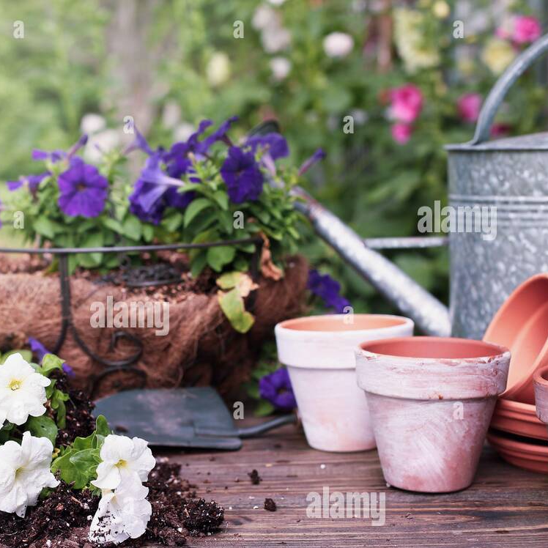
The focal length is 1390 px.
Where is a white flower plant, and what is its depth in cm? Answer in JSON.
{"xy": [8, 440], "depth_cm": 96.2}
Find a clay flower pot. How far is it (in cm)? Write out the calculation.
Location: (431, 406)
Opposite edges: (426, 491), (435, 339)
Span in the image = √((435 - 426)² + (491 - 339)²) = 152 px
Real span ≈ 10.9 cm
Distance from the camera = focal length × real span / span in the image = 1390 × 10.9 / 152 = 99.7 cm
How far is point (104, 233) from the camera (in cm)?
119.1
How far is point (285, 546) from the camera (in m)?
0.935
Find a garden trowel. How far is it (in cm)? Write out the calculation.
Location: (179, 417)
Opposite edges: (97, 408), (294, 421)
Span in the image = √((294 - 97)² + (421 - 408)²) = 197 px
Real span ≈ 16.2 cm
Distance from the camera = focal length × real span / span in the image = 1390 × 16.2 / 197 = 114.3 cm
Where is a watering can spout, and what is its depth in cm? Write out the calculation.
Location: (377, 269)
Opposite edges: (295, 193), (450, 332)
Span in the image = √((450 - 295)² + (332 - 193)²) = 208 px
Real span ≈ 18.3 cm
Distance from the camera = focal length × real span / span in the image = 1390 × 18.3 / 208 = 122.3 cm
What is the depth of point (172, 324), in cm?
113.1
